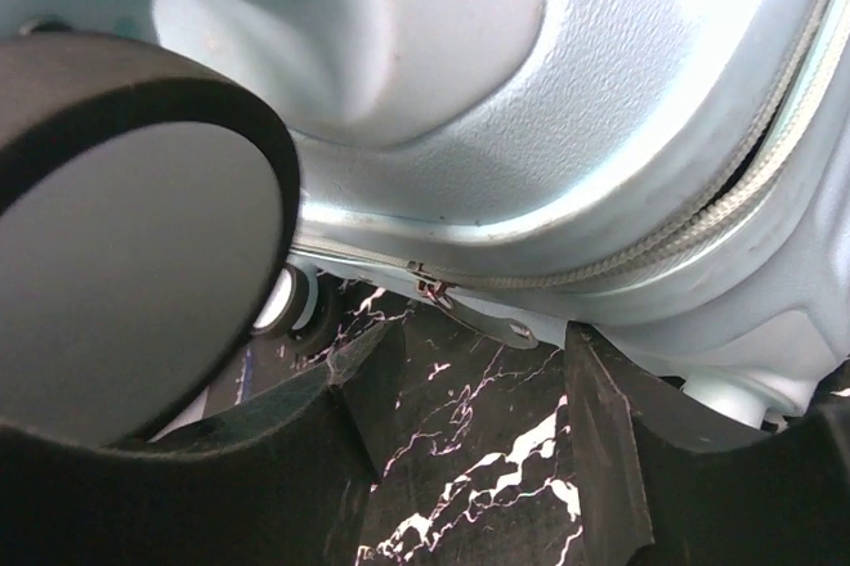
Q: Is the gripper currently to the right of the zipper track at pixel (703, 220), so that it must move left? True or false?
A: false
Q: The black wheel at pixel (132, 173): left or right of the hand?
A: left
